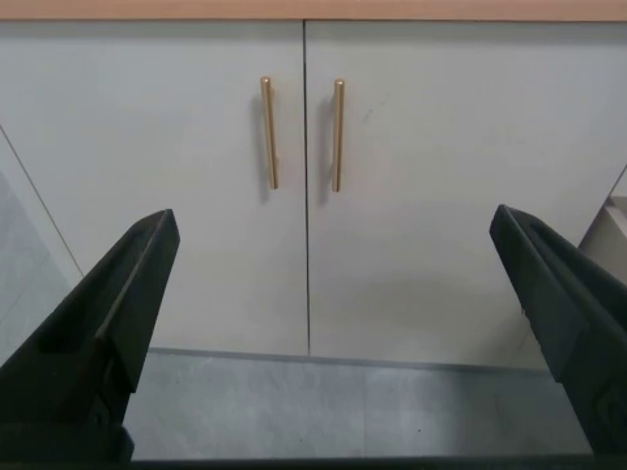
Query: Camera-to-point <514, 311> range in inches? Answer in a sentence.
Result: That's 29.0 in.
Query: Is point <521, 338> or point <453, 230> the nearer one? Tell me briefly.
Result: Point <453, 230>, by the look of it.
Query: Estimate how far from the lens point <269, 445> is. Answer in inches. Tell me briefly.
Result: Roughly 33.0 in.
